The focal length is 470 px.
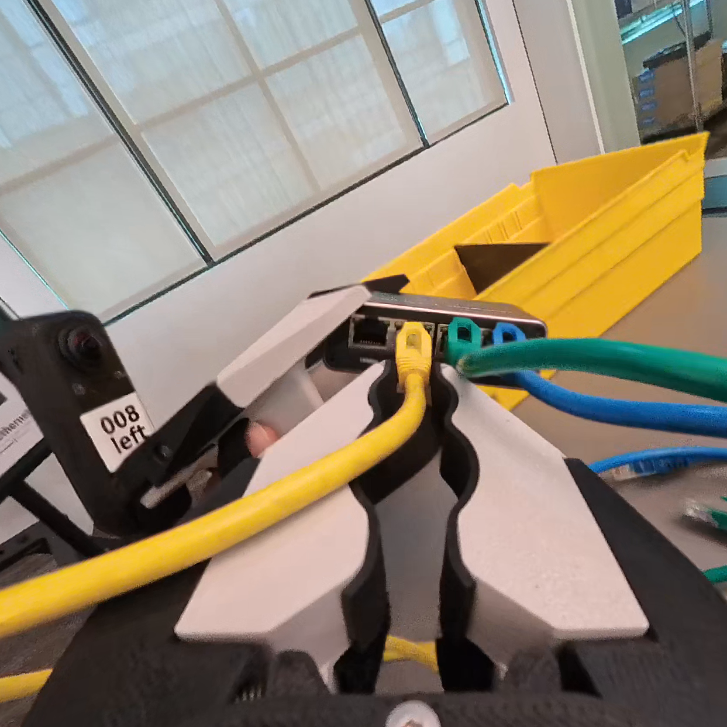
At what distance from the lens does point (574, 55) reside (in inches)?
115.08

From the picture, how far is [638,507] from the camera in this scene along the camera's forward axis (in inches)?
9.16

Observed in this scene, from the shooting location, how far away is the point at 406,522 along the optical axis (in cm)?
31.6

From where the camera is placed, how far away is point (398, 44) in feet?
9.776

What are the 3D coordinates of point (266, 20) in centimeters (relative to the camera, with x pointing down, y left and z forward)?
(-177.5, 47.1, 273.0)

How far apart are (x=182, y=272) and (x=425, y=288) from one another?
250.2 cm

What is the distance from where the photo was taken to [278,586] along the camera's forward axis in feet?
0.228

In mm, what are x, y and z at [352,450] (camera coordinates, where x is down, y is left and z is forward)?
(17, 1, 91)

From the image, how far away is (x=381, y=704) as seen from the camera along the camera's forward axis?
50mm

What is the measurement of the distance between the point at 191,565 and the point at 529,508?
0.056 meters

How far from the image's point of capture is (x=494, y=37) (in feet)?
10.208

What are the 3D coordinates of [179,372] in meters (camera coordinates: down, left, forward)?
(0.071, 0.989, 2.778)

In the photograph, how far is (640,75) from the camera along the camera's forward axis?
316.9cm

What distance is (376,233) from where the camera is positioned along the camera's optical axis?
305.0 cm

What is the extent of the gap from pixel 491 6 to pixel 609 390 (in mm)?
3587

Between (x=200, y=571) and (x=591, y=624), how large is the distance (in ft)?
0.192
